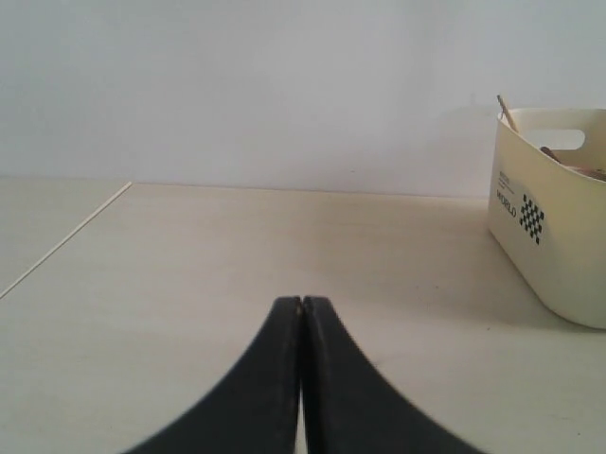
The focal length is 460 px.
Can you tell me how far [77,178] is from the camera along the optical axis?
73.6 centimetres

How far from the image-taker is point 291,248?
54.3 centimetres

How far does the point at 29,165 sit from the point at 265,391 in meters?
0.79

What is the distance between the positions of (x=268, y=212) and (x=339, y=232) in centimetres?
10.8

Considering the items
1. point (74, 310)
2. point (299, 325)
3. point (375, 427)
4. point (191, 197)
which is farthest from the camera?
point (191, 197)

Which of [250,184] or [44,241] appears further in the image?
[250,184]

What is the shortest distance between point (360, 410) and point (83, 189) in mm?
716

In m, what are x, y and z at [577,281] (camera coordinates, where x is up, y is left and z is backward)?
(-0.064, -0.234, -0.399)

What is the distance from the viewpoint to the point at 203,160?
0.69m

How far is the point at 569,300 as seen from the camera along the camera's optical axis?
41.2 centimetres

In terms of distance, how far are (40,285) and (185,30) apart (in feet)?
1.15

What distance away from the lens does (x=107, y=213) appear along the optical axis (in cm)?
62.9

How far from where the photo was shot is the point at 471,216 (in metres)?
0.61

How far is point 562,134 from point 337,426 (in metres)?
0.64

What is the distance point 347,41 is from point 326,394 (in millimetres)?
567

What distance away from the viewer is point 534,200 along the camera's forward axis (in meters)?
0.44

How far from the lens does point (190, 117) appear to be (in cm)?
66.2

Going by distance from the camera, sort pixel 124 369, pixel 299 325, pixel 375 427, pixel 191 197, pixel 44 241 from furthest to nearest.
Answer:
pixel 191 197
pixel 44 241
pixel 124 369
pixel 299 325
pixel 375 427

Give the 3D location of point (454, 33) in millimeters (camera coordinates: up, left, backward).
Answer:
(208, -185, -567)

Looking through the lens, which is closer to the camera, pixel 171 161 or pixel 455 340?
pixel 455 340

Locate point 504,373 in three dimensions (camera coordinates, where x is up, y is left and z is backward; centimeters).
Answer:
(-13.1, -15.9, -37.0)

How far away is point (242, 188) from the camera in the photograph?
700 mm

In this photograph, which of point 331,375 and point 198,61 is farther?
point 198,61
